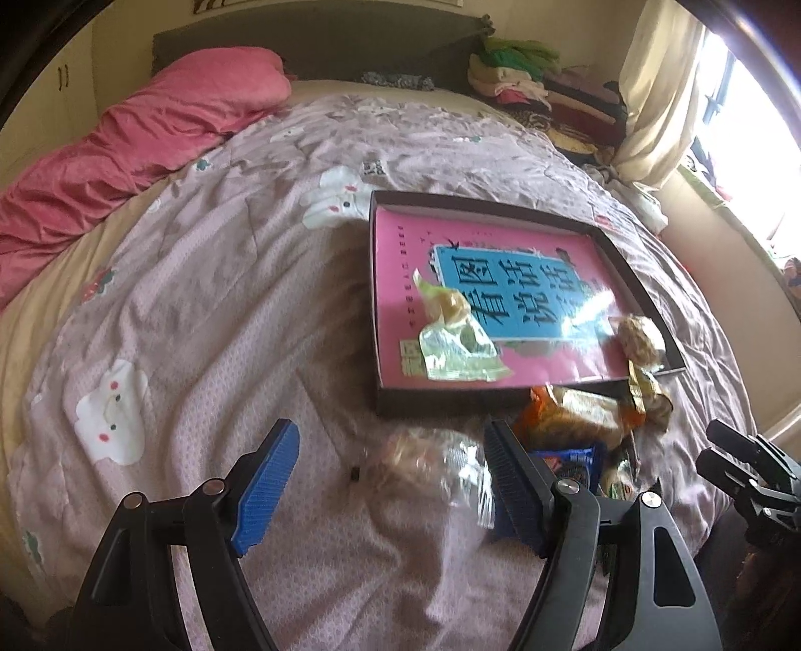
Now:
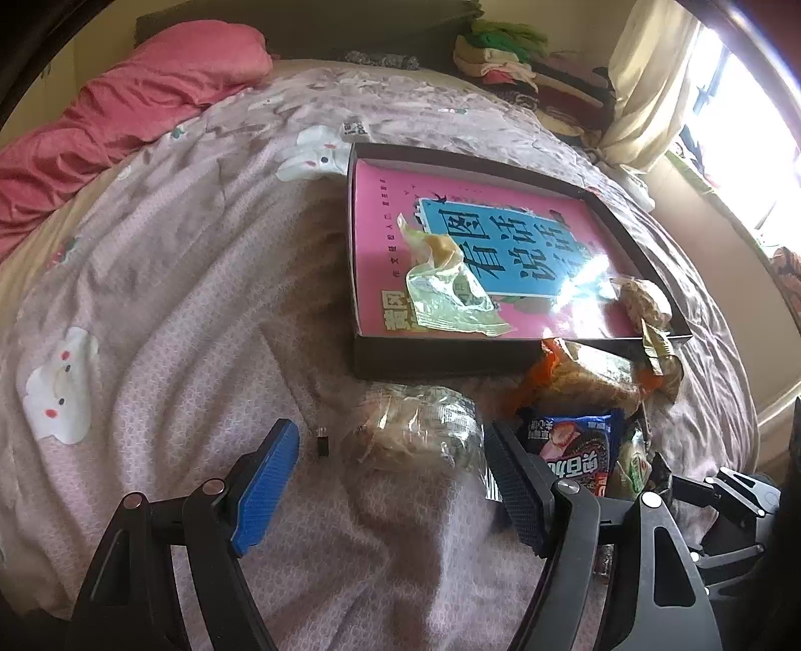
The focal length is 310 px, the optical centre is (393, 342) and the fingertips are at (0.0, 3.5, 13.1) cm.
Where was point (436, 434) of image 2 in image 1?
[438, 471]
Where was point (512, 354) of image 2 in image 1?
[509, 396]
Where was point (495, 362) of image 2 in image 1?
[494, 402]
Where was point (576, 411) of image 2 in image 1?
[562, 445]
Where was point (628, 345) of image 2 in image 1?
[615, 385]
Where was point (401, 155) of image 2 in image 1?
[418, 201]
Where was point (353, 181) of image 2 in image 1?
[373, 231]
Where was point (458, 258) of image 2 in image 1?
[466, 312]
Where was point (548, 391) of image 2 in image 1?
[536, 431]
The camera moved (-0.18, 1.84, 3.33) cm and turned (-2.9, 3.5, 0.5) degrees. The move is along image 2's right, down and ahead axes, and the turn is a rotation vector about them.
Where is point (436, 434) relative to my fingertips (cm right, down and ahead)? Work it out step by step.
Match in image 1: (438, 471)
Lens distortion: too large to triangulate
Depth by eye ≈ 10.4 cm
Right of the camera = (x - centre x) · depth / focal length = (436 - 393) · 10.4 / 310 = 1.4 cm
Down from the camera = (y - centre y) · depth / focal length = (434 - 342) · 10.4 / 310 = 3.1 cm
Offset = (right, down, depth) - fingertips = (1.4, 3.1, 10.4) - (0.0, 3.5, 13.1) = (1.4, -0.4, -2.7) cm
Would closing now pinch that exact spot? maybe
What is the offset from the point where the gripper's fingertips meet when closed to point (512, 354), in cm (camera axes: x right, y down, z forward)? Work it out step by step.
Match in image 1: (509, 396)
Lens distortion: small
Without the rotation = (509, 396) rotated by (2.9, -3.5, -0.5) degrees = (487, 378)
Disparity in x = 487 - 512 = -25 px
Pixels from centre = 487 - 393 = 94 px
Depth = (focal length · move right - pixels from centre · move ahead) / disparity = (310 · (-0.18) - 94 · 3.33) / (-25) = (-55.8 - 313.02) / (-25) = -368.82 / (-25) = 14.8 cm
Right of the camera ≈ 6.0 cm
Down from the camera ≈ 0.6 cm
Offset = (right, down, depth) - fingertips = (6.0, 0.6, 14.8) - (0.0, 3.5, 13.1) = (6.0, -2.9, 1.7) cm
Would closing now pinch that exact spot? no
